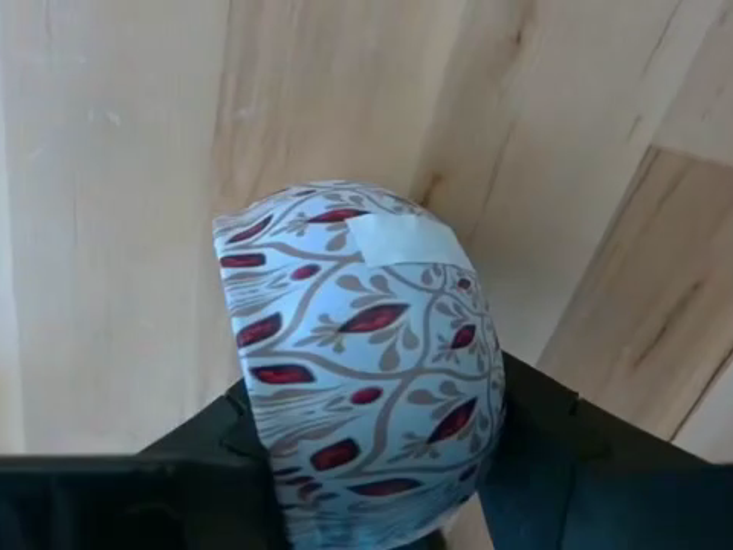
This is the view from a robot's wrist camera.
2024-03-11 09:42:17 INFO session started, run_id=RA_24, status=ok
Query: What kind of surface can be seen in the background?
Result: Light wooden boards
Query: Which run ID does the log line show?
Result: The run ID in the log line is RA_24.
Query: What's the distance to the spot at (513, 521) from the camera position? Use a full sentence.
Result: The z-distance from the camera to the spot at (513, 521) is 7.6 cm.
Query: depth of the small patterned cup at pixel (365, 359)
Use a full sentence.
Result: The small patterned cup at pixel (365, 359) has a depth from the camera of 6.7 cm.
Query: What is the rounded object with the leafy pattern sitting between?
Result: It is between the two dark jaws of the gripper.
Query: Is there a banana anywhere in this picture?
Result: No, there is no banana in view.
